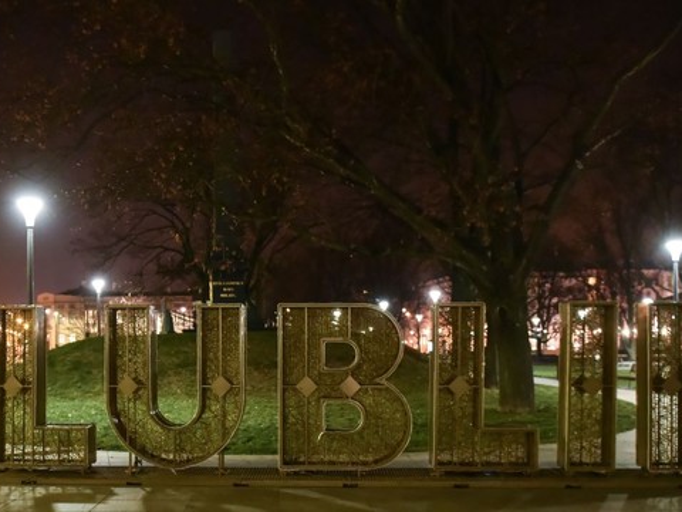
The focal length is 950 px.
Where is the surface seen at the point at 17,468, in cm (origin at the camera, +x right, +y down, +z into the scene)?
(-459, 303, 1323)

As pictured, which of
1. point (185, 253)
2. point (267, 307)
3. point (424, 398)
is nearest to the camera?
point (424, 398)

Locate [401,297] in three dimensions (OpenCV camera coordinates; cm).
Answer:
(443, 310, 7107)

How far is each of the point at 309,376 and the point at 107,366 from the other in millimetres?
2850

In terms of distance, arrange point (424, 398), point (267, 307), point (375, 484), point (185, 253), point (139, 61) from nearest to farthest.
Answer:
1. point (375, 484)
2. point (139, 61)
3. point (424, 398)
4. point (185, 253)
5. point (267, 307)

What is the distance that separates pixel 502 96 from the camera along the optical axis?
20583 millimetres

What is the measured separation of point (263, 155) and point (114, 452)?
656cm

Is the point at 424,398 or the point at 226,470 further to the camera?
the point at 424,398

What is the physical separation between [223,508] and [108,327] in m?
3.37

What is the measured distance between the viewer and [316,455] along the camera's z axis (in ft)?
43.7

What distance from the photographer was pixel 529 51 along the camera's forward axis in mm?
20504

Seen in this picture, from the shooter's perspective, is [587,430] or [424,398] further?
[424,398]

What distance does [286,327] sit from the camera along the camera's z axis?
13.3m

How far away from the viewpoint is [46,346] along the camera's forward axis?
13728 mm

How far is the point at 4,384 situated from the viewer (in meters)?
13.4

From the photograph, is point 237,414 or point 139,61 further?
point 139,61

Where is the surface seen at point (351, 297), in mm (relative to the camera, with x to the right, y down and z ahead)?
(784, 3176, 72517)

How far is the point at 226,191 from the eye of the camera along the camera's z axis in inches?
1025

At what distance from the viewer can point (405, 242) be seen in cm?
3228

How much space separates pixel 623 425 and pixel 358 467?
9.09 m

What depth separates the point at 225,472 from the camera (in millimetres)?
13456

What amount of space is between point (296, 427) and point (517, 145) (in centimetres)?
1186

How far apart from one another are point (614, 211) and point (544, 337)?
16700mm
